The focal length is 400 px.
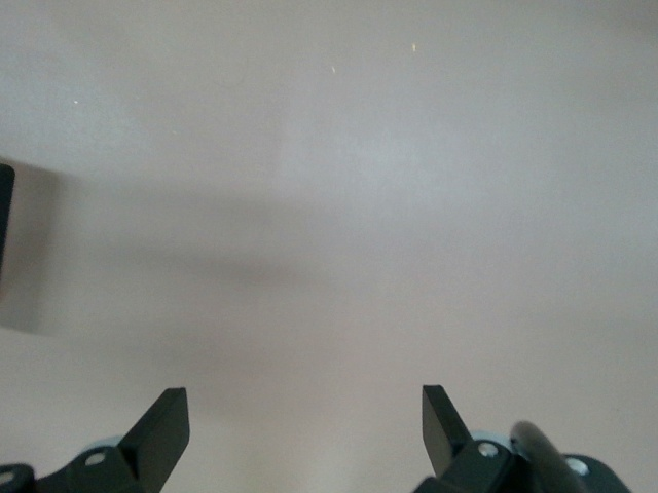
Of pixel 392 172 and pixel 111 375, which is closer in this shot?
pixel 392 172

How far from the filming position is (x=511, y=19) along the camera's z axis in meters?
0.539

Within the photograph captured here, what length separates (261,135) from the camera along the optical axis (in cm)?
56.1

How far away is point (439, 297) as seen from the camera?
0.603 meters

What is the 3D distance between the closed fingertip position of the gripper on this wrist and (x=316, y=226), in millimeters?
429

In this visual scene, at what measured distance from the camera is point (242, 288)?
59.6 cm

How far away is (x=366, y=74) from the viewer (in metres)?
0.549

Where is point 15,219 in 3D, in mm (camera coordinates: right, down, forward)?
(-459, -42, 573)

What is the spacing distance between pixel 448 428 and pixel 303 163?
490 mm

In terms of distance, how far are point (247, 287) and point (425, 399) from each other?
479 mm

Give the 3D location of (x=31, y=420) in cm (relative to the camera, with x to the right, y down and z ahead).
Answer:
(-47.5, 27.3, 62.4)

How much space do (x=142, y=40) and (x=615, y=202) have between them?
71.3cm

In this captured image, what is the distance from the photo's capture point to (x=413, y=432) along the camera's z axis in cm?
63.8

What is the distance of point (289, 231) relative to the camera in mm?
583

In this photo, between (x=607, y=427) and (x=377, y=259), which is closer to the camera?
(x=377, y=259)

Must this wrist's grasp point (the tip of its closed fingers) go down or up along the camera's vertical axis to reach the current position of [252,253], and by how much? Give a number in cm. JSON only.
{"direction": "up", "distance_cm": 5.2}

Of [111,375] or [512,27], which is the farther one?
[111,375]

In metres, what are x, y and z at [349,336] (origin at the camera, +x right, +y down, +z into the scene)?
(0.027, 0.135, 0.610)

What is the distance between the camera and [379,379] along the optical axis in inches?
24.51

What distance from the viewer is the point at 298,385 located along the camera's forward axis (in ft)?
2.040

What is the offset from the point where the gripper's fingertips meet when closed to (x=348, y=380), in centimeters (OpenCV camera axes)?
(3.6, 14.8, 45.8)

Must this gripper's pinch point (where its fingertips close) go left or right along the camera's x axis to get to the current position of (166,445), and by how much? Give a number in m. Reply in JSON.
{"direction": "left", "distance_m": 0.044}

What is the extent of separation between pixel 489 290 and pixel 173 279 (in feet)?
1.565

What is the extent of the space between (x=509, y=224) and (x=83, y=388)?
70.1 centimetres

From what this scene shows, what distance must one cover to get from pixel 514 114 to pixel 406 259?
256mm
